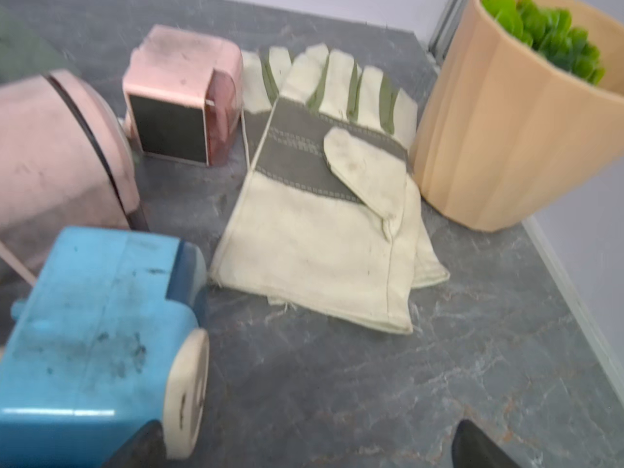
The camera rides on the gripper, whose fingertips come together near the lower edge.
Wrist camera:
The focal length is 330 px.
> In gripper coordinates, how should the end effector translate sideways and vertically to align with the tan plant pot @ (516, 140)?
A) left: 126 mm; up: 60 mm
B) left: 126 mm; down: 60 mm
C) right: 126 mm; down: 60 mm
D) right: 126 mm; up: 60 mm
D
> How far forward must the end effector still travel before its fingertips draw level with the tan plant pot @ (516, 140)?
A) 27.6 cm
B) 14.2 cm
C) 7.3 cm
B
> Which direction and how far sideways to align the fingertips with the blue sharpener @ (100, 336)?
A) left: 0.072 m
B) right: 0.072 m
A
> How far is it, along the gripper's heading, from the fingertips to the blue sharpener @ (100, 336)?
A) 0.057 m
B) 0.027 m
B
